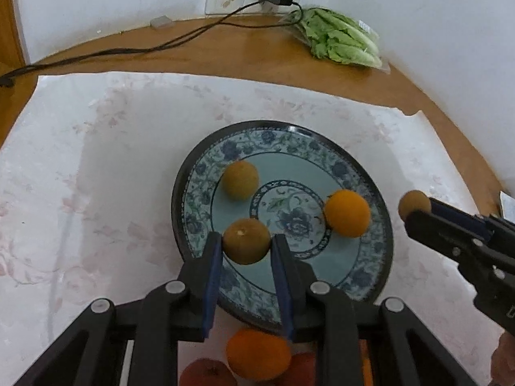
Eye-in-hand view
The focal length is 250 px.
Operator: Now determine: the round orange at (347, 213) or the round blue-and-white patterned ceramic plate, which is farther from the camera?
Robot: the round blue-and-white patterned ceramic plate
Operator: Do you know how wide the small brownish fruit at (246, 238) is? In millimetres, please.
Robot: about 23 millimeters
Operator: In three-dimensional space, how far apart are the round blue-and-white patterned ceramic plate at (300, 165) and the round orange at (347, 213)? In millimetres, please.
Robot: about 65 millimeters
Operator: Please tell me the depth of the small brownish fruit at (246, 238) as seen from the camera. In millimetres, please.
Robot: about 113 millimeters
